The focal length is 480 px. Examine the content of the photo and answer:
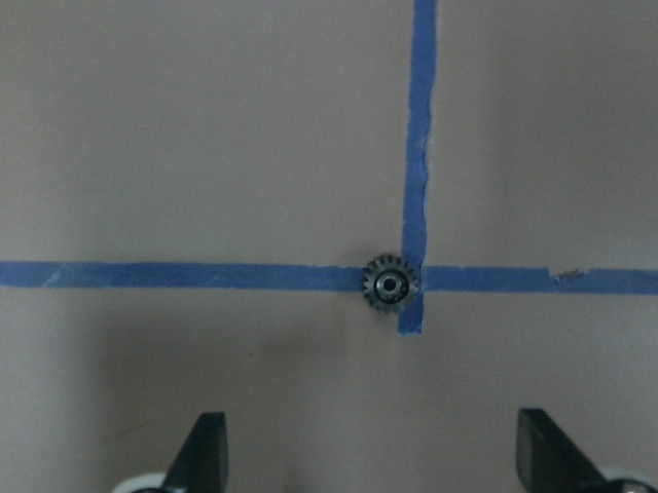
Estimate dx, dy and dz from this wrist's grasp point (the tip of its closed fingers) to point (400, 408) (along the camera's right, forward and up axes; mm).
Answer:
(15, 33, -7)

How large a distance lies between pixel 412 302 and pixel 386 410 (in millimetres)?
46

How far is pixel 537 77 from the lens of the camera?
7.29 inches

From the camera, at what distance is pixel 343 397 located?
193 millimetres

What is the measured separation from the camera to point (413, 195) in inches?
7.38

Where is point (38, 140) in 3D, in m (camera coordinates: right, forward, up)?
(-0.113, 0.183, 0.042)

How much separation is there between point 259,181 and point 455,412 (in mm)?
122

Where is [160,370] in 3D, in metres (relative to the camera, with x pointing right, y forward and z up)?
(-0.068, 0.190, -0.049)

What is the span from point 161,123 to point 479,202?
12.7 cm

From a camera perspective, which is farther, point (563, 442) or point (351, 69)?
point (351, 69)

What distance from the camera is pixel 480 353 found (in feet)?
0.632

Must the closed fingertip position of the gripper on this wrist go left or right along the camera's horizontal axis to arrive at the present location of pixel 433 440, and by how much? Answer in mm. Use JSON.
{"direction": "right", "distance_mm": 29}

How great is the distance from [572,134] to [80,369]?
21.5cm

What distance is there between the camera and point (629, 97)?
0.611 feet

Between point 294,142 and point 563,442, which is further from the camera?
point 294,142

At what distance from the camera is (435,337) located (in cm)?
19.2

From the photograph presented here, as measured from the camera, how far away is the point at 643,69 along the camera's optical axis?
18.6 centimetres

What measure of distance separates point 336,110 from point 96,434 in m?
0.161

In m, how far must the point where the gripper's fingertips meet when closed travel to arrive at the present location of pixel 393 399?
0.035

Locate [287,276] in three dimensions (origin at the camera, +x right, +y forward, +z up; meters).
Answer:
(-0.018, 0.189, -0.011)

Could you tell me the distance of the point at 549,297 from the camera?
0.629 ft

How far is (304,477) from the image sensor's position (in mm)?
195

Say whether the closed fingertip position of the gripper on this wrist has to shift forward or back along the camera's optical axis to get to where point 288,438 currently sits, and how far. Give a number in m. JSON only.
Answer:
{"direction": "forward", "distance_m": 0.033}

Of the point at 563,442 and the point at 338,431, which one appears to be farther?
the point at 338,431

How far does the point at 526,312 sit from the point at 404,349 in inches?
2.02
